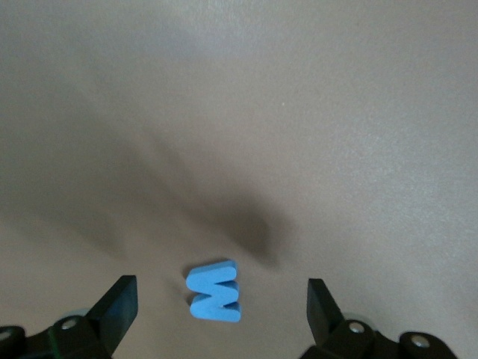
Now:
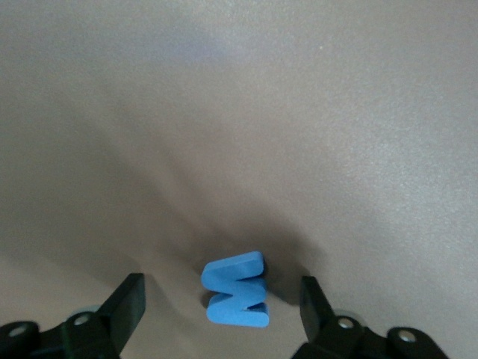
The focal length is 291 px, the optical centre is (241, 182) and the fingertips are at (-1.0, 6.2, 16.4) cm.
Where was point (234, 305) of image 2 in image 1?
[213, 304]
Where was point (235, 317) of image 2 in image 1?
[213, 313]
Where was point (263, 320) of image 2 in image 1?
[236, 316]
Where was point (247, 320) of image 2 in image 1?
[223, 316]
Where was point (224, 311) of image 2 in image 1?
[204, 308]
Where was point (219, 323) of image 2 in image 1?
[200, 318]
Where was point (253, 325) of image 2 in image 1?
[228, 320]
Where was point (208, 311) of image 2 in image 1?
[191, 308]
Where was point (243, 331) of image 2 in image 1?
[219, 324]
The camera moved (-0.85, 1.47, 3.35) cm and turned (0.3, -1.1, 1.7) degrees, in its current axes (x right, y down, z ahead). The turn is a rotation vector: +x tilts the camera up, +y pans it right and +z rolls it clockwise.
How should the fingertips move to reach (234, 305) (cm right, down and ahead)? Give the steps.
In image 1: (213, 304)
Lens distortion: small
Without the rotation = (213, 304) rotated by (-0.3, 1.1, -1.7) degrees = (222, 306)
Shift in x = 222 - 234 = -12 px
Pixels from centre = 222 - 241 = -19 px
Depth = (focal length * move right - pixels from centre * move ahead) / shift = (291 * (-0.85) - (-19) * 3.35) / (-12) = (-247.35 - (-63.65)) / (-12) = -183.7 / (-12) = 15.3 cm
Right of the camera = (x - centre x) * depth / focal length = (234 - 241) * 15.3 / 291 = -0.4 cm
Down from the camera = (y - centre y) * depth / focal length = (305 - 182) * 15.3 / 291 = 6.5 cm
From the fingertips = (right, down, depth) - fingertips = (-0.4, 6.5, 15.3) - (-1.0, 6.2, 16.4) = (0.6, 0.3, -1.1) cm
Between the fingers? yes
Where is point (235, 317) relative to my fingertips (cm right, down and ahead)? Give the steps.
In image 1: (213, 313)
Lens distortion: small
Without the rotation = (213, 313) rotated by (-0.3, 1.1, -1.7) degrees = (222, 315)
Shift in x = 222 - 235 = -13 px
Pixels from centre = 222 - 241 = -19 px
Depth = (focal length * move right - pixels from centre * move ahead) / shift = (291 * (-0.85) - (-19) * 3.35) / (-13) = (-247.35 - (-63.65)) / (-13) = -183.7 / (-13) = 14.1 cm
Right of the camera = (x - centre x) * depth / focal length = (235 - 241) * 14.1 / 291 = -0.3 cm
Down from the camera = (y - centre y) * depth / focal length = (317 - 182) * 14.1 / 291 = 6.5 cm
From the fingertips = (right, down, depth) - fingertips = (-0.3, 6.5, 14.1) - (-1.0, 6.2, 16.4) = (0.7, 0.3, -2.3) cm
Between the fingers? yes
